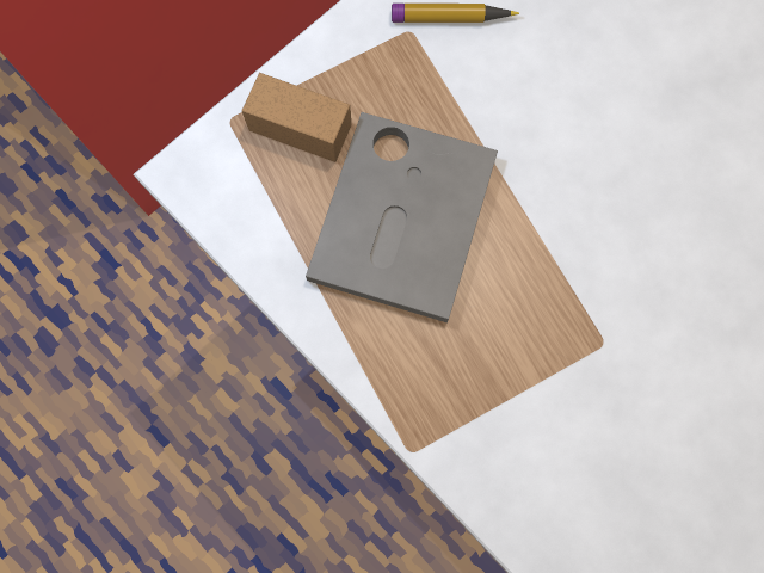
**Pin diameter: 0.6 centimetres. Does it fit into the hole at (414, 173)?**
yes

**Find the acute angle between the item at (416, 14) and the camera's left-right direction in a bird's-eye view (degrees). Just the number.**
0

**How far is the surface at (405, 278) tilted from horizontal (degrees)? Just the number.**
0

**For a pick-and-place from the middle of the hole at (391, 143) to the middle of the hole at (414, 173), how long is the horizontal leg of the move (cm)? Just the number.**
3.7

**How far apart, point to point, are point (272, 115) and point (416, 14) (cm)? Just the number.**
18.2

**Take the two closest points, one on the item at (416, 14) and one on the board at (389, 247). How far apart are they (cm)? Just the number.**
10.6

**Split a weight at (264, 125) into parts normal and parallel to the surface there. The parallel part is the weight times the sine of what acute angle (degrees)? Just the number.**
90

